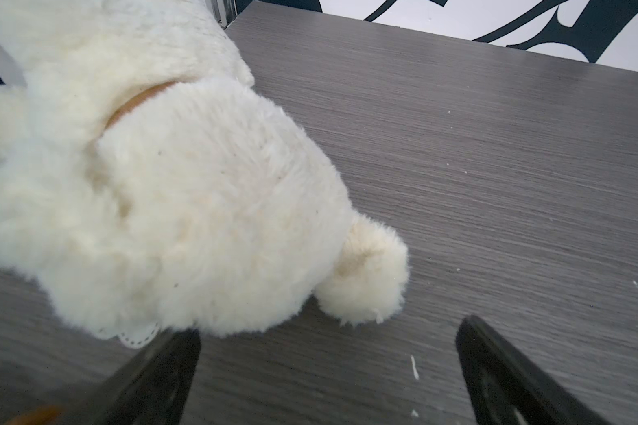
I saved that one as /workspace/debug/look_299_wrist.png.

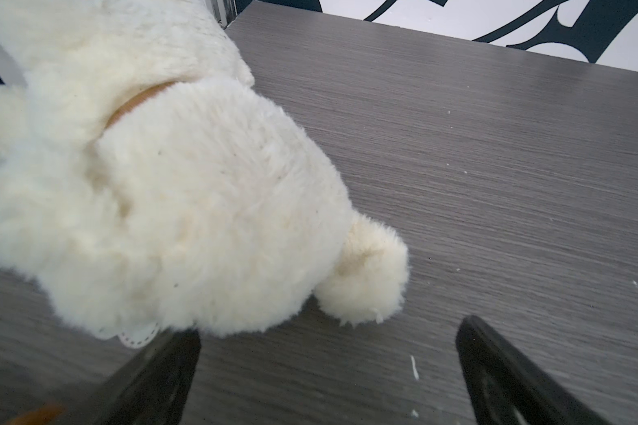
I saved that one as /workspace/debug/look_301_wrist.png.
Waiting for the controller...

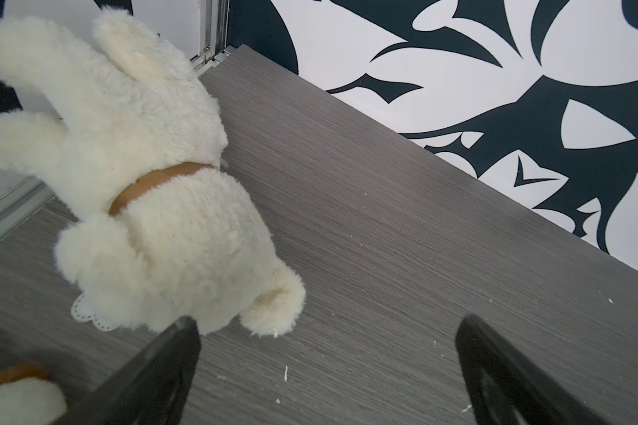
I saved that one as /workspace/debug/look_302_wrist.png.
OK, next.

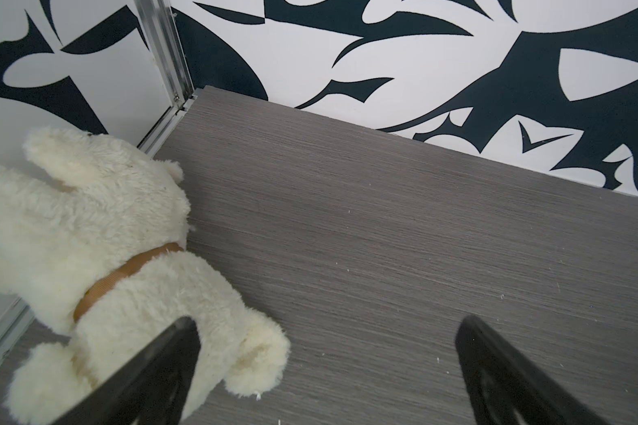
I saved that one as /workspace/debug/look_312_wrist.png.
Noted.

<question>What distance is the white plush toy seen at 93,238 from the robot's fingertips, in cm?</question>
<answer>Around 19.7 centimetres to the white plush toy seen at 93,238.</answer>
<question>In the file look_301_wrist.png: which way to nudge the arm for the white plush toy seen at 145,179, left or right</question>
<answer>left</answer>
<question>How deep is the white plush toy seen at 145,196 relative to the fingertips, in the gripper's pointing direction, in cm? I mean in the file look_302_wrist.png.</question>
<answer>It's 9.1 centimetres.</answer>
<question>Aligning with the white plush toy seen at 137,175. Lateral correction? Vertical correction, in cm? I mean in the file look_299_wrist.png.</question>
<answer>5.8 centimetres to the left and 5.0 centimetres up to line up with the white plush toy seen at 137,175.</answer>
